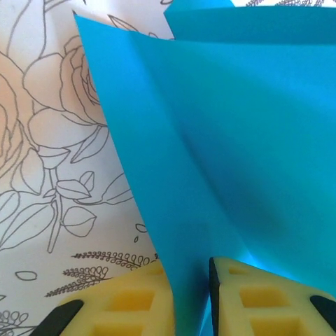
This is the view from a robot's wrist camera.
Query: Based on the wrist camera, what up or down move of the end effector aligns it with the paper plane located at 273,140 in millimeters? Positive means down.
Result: -47
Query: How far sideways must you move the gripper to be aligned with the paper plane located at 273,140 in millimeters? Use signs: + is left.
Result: -20
